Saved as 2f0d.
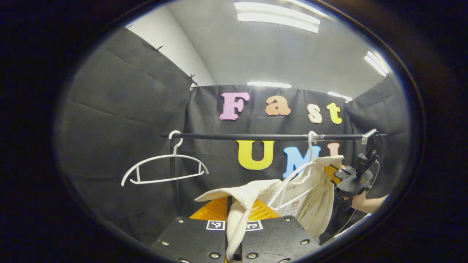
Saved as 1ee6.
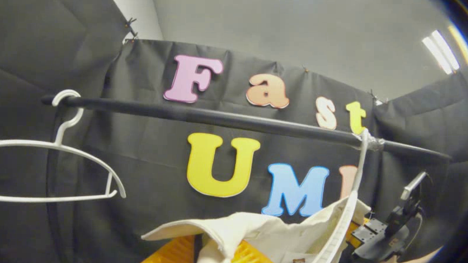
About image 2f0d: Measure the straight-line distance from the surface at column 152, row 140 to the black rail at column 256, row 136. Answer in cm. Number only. 76.3
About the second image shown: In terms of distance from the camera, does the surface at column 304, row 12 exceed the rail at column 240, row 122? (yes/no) Yes
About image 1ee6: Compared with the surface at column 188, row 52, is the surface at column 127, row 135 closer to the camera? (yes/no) Yes
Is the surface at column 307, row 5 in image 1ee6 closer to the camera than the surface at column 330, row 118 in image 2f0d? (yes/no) No
